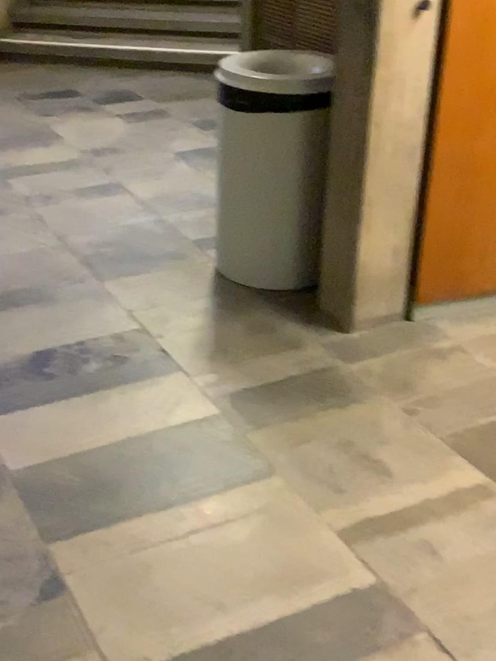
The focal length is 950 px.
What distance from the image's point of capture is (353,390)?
2.74m

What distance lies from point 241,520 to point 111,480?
0.35 meters

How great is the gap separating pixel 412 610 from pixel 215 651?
417 mm

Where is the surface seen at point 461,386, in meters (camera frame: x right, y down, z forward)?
(0.61, 0.16, 2.78)

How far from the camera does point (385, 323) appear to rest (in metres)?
3.05

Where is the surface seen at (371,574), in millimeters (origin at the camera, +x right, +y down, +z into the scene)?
(263, 520, 2069)

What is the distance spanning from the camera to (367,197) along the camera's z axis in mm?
2820

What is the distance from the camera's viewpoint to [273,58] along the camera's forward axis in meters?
3.36

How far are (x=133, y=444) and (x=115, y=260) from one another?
3.85ft

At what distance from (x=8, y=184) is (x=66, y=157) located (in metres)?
0.45

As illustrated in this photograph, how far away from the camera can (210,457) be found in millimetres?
2427

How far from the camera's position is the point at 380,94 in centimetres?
269

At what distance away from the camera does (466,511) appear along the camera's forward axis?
227 cm

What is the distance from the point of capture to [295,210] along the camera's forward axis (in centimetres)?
314

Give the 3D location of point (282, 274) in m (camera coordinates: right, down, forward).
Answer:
(0.12, -0.19, 3.25)

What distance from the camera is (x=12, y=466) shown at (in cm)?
236
